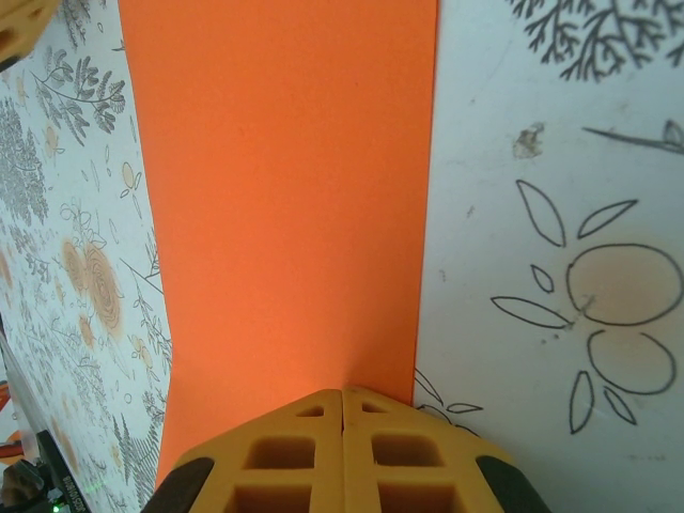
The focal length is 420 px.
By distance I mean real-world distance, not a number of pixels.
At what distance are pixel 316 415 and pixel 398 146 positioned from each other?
0.170 feet

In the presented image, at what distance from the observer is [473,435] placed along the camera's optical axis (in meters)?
0.070

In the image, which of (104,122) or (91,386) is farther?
(91,386)

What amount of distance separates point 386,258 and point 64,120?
0.181 meters

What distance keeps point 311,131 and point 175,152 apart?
0.189 feet

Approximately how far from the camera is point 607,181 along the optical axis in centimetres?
5.2

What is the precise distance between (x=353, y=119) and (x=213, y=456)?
0.060m

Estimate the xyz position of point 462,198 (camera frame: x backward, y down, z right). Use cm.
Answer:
(-6.5, -0.9, 1.8)

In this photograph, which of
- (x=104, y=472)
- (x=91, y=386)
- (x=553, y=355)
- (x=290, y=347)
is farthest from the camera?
(x=104, y=472)

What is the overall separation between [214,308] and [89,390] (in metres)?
0.202

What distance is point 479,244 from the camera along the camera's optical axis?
0.213 ft

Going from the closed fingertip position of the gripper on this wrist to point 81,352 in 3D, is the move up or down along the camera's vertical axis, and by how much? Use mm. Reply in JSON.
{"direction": "down", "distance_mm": 26}

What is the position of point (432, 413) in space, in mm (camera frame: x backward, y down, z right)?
(-78, 29, 17)

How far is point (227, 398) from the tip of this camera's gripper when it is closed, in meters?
0.055

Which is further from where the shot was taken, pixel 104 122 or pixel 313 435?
pixel 104 122

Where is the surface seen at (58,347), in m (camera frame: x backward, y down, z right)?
(-0.306, 0.068, -0.209)

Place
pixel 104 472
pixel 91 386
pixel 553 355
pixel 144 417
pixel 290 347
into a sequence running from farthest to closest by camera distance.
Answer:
pixel 104 472 → pixel 91 386 → pixel 144 417 → pixel 290 347 → pixel 553 355

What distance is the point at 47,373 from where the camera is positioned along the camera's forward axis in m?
0.363

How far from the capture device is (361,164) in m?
0.076

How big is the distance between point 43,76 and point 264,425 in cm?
20.5

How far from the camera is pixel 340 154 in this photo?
0.079 m

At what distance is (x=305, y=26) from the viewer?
7.7 cm

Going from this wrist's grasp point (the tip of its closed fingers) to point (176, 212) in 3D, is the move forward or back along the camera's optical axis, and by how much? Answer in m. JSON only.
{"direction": "forward", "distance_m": 0.035}

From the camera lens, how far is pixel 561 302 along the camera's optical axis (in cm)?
5.8

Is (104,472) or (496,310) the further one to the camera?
(104,472)

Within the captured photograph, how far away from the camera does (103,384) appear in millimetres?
239

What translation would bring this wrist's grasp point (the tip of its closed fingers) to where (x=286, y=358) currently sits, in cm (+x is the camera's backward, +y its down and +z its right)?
(-1.2, -0.8, -1.5)
